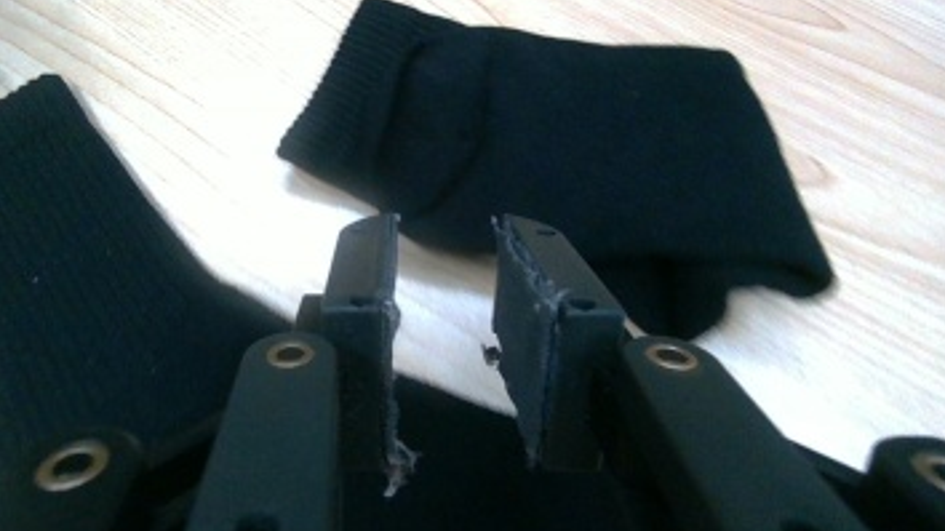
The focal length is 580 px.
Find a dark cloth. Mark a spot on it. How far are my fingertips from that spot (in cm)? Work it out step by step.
Where the fingertips would meet: at (434, 273), depth: about 11.2 cm
Dark cloth: at (471, 124), depth: about 16.8 cm
Forward = object depth - fingertip depth = 16.8 - 11.2 = 5.6 cm
Right of the fingertips: about 1.5 cm
Down from the fingertips: about -4.0 cm
Distance = sqrt(forward^2 + right^2 + down^2) = sqrt(5.6^2 + 1.5^2 + (-4.0)^2) = 7.0 cm
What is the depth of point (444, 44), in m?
0.181
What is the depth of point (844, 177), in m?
0.172
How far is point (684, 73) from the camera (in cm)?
17.8
